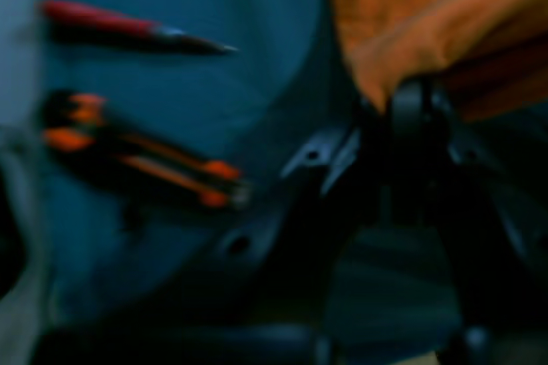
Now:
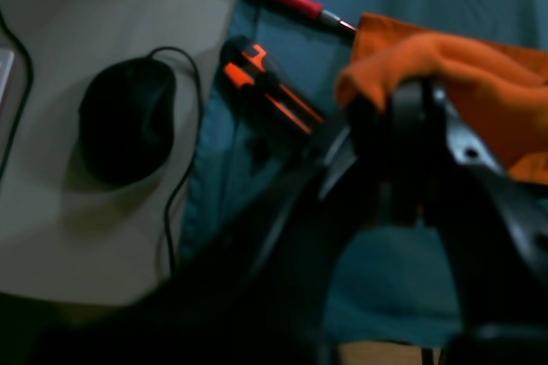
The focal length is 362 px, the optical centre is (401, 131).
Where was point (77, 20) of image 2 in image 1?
out of view
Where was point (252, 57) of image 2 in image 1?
[79, 111]
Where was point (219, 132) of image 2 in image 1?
[71, 215]
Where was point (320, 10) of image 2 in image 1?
[151, 28]
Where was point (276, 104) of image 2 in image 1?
[129, 160]
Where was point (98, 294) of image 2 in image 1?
out of view
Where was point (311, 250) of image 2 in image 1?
on the gripper
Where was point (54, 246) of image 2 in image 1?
out of view
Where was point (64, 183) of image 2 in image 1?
out of view
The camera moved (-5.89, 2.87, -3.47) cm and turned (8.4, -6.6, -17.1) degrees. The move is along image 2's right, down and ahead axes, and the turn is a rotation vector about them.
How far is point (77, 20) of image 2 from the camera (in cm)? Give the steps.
Match in image 1: out of view, so can't triangulate
Depth by eye ~ 34.1 cm
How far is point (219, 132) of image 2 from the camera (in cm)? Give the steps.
Match in image 1: (71, 215)
Lens distortion: small
Corrected for the turn = (71, 215) rotated by (-8.4, 6.6, 17.1) degrees = (117, 172)
Shift in x = 117 - 219 = -102 px
Pixels from centre = 117 - 401 = -284 px
Depth = (focal length * move right - pixels from centre * move ahead) / shift = (362 * (-5.89) - (-284) * (-3.47)) / (-102) = (-2132.18 - 985.48) / (-102) = -3117.66 / (-102) = 30.6 cm
